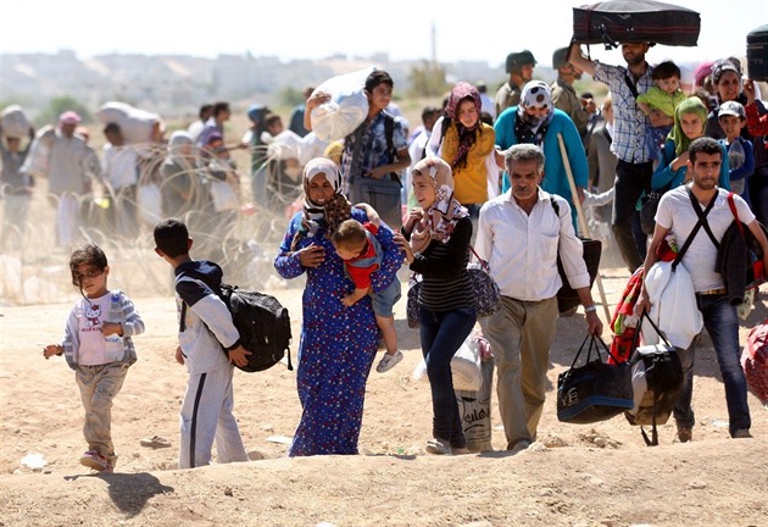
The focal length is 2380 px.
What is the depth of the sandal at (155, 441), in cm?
1474.1
